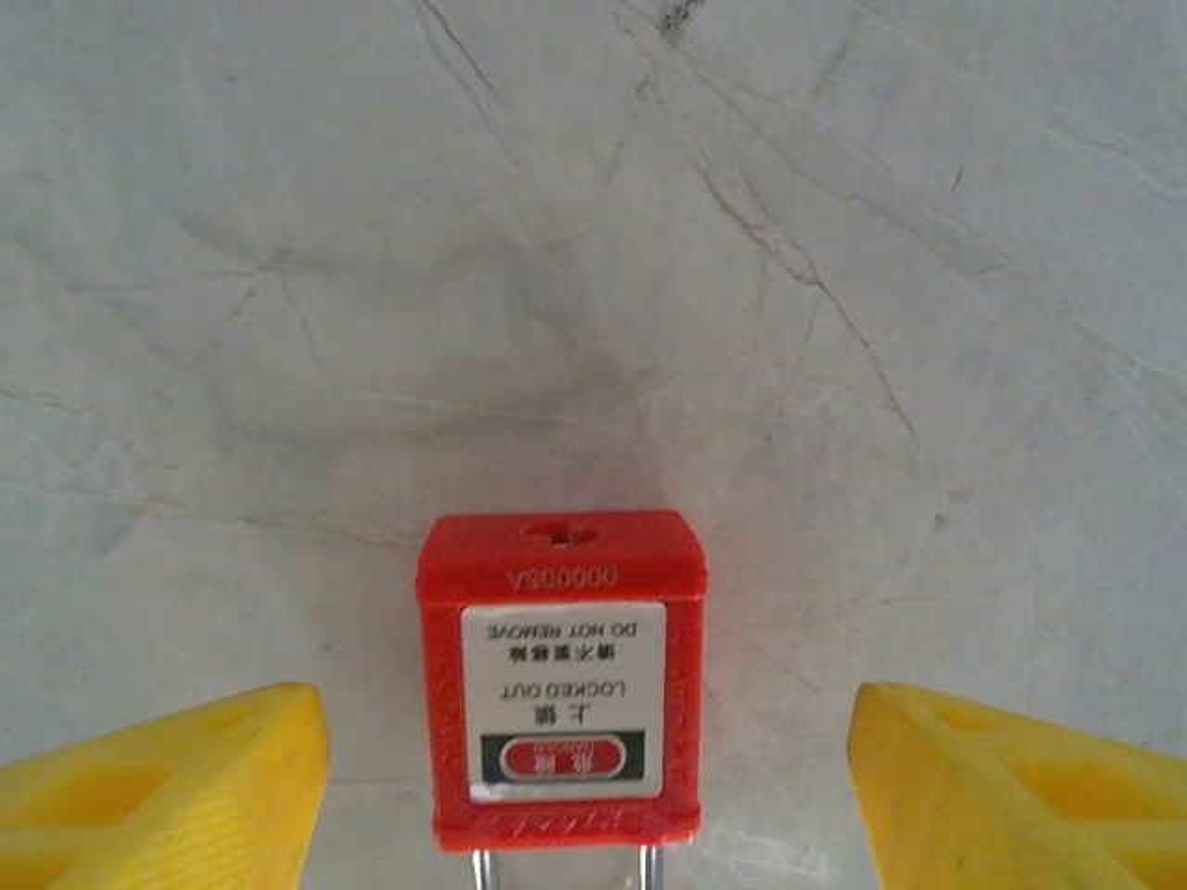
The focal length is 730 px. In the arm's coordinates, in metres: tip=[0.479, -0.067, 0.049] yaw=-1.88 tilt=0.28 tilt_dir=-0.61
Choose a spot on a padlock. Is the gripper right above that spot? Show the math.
Padlock: at (562, 686)
Going straight down, the gripper lands at: (584, 697)
Offset right in the picture: about -0.003 m
Offset up in the picture: about 0.002 m
Picture right, in the arm's axes = (cos(yaw), sin(yaw)) = (cos(-1.88), sin(-1.88)) = (-0.304, -0.953)
Picture up, in the arm's axes = (-sin(yaw), cos(yaw)) = (0.953, -0.304)
Move = offset right * picture right + offset up * picture up = -0.003 * (-0.304, -0.953) + 0.002 * (0.953, -0.304) = (0.003, 0.002) m
Target = tip + move = (0.479, -0.067) + (0.003, 0.002) = (0.482, -0.065) m
Length of the move = sqrt(0.003^2 + 0.002^2) = 0.004 m
Lined up (within 0.02 m)? 0.004 < 0.02, so yes
